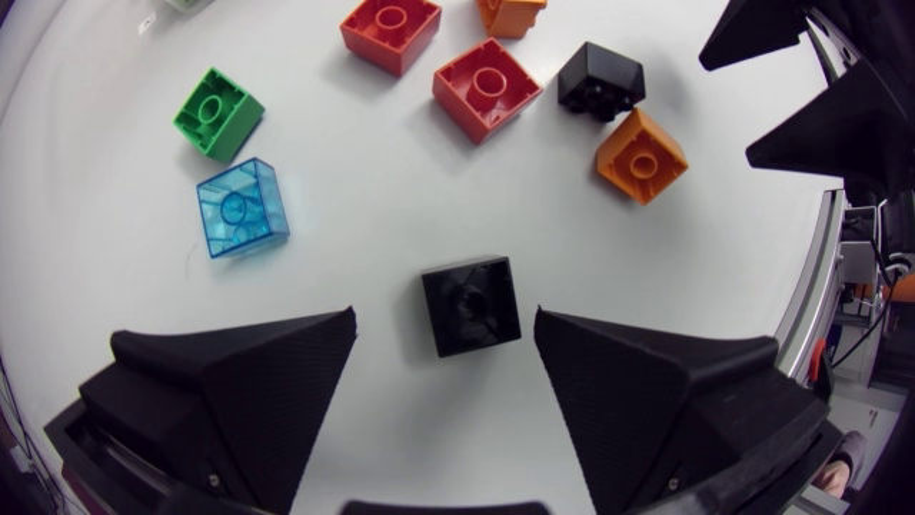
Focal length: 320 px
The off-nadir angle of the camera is 8 deg.
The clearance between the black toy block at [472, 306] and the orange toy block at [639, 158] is 6.0 centimeters.
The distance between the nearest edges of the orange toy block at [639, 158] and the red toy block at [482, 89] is 3.7 centimeters.
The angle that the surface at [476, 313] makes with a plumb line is 85 deg.
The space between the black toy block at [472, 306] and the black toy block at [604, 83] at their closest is 7.4 centimeters.
